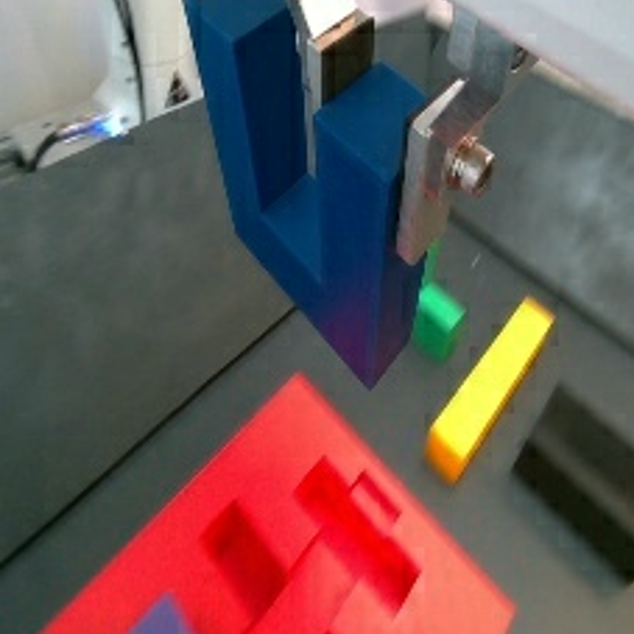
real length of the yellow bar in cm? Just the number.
20.6
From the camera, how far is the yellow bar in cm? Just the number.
42.2
